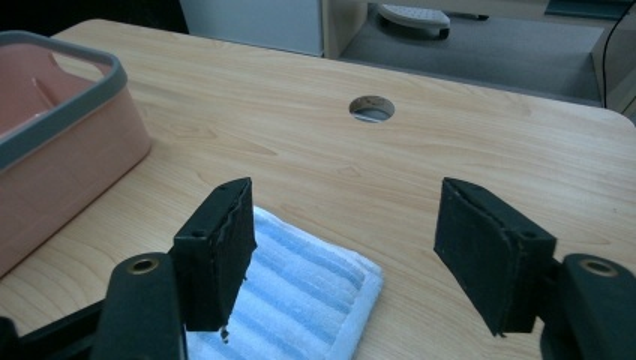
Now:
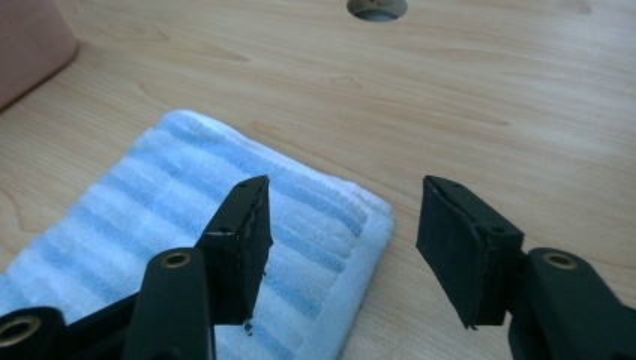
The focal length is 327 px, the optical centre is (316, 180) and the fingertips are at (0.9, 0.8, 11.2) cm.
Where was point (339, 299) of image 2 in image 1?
[347, 331]
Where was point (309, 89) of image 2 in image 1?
[322, 177]
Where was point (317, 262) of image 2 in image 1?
[332, 307]
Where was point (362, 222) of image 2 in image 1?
[361, 280]
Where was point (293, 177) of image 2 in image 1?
[315, 249]
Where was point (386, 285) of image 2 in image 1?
[380, 325]
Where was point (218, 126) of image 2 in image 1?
[263, 213]
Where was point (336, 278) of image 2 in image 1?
[345, 317]
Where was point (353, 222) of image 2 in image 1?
[355, 280]
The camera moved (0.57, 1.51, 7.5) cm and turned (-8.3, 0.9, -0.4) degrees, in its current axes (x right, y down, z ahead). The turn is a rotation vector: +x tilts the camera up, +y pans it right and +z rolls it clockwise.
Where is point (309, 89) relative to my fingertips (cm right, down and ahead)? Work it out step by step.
In image 1: (322, 177)
Lens distortion: small
Without the rotation = (322, 177) rotated by (8.3, -0.9, 0.4) degrees = (317, 129)
Disparity in y = 129 − 89 = 40 px
Pixels from centre = 129 − 180 = -51 px
Depth = (focal length × move down − pixels from centre × move ahead) ÷ disparity = (327 × 1.51 − (-51) × 7.5) ÷ 40 = (493.77 − (-382.5)) ÷ 40 = 876.27 ÷ 40 = 21.9 cm
Right of the camera = (x − centre x) × depth ÷ focal length = (309 − 316) × 21.9 ÷ 327 = -0.5 cm
Down from the camera = (y − centre y) × depth ÷ focal length = (89 − 180) × 21.9 ÷ 327 = -6.1 cm
From the fingertips = (right, down, depth) − fingertips = (-0.5, -6.1, 21.9) − (0.9, 0.8, 11.2) = (-1.4, -6.9, 10.7) cm
Is that point where the fingertips would close? no
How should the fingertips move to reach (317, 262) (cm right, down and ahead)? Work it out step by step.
In image 1: (332, 307)
Lens distortion: small
Without the rotation = (332, 307) rotated by (8.3, -0.9, 0.4) degrees = (326, 255)
Disparity in x = 326 − 317 = 9 px, too small to triangulate
Depth by eye ≈ 12.6 cm
Right of the camera = (x − centre x) × depth ÷ focal length = (317 − 316) × 12.6 ÷ 327 = 0.0 cm
Down from the camera = (y − centre y) × depth ÷ focal length = (262 − 180) × 12.6 ÷ 327 = 3.2 cm
From the fingertips = (right, down, depth) − fingertips = (0.0, 3.2, 12.6) − (0.9, 0.8, 11.2) = (-0.9, 2.4, 1.4) cm
Is that point where the fingertips would close? no
